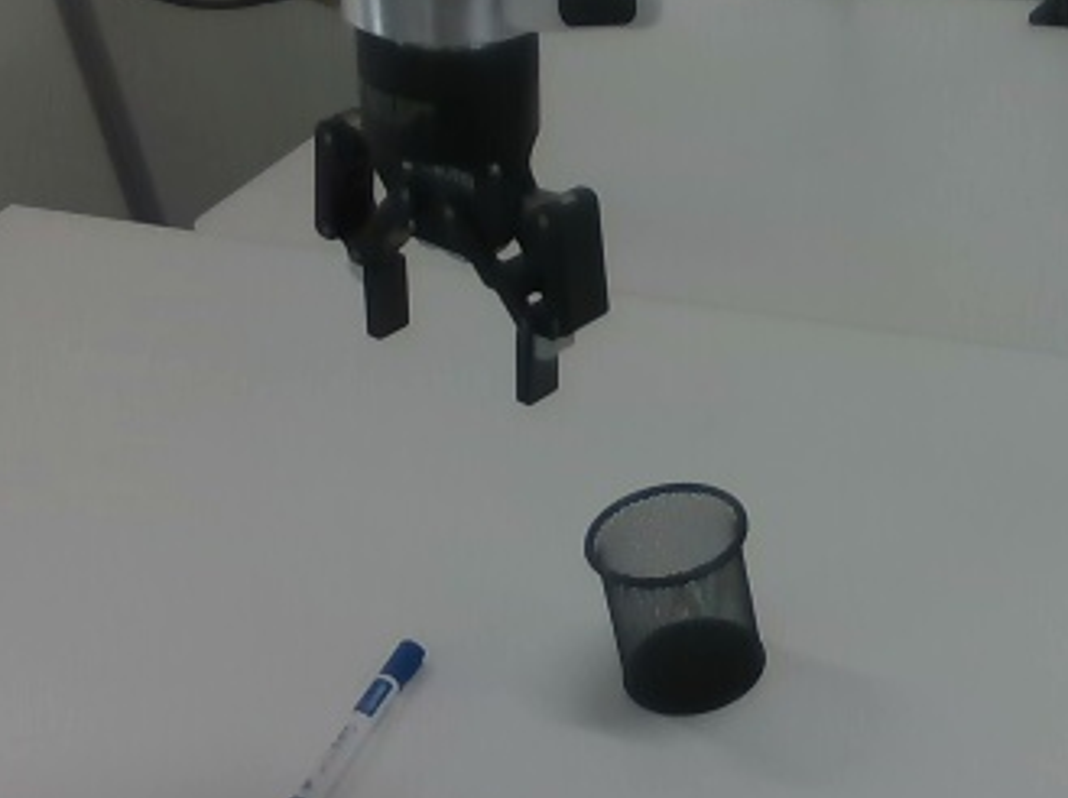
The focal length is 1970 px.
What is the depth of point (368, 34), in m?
0.815
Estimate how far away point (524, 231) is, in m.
0.861
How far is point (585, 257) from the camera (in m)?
0.833
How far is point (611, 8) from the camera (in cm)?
79.4
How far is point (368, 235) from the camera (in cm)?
88.5
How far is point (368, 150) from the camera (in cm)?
87.3
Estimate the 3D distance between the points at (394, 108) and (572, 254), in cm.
9.4
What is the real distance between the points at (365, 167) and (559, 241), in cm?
12.1
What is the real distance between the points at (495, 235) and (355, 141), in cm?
8.8
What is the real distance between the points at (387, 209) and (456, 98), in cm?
8.6
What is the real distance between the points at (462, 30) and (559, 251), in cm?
9.9
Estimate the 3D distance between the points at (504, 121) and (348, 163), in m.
0.100
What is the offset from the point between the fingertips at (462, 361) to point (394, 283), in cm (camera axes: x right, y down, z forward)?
-3.3, -3.6, 0.9
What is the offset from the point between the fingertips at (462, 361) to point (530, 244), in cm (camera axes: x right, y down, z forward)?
3.7, -5.0, -4.2
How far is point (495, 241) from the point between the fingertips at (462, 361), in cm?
8.1
